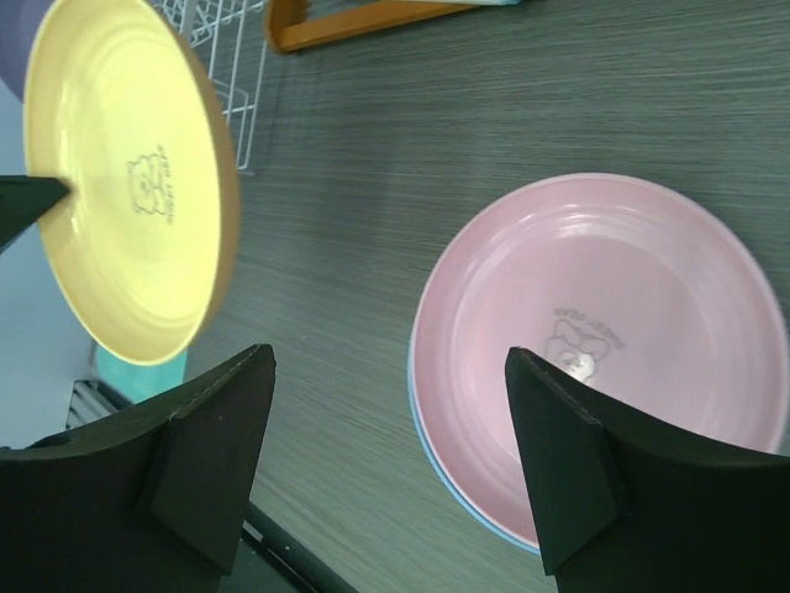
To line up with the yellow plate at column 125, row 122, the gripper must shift left.
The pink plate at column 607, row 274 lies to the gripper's right.
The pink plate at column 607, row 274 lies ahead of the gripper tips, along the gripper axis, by 0.09 meters.
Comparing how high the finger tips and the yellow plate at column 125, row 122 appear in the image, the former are lower.
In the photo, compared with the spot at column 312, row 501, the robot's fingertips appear higher.
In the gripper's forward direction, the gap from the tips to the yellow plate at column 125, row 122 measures 0.18 meters.
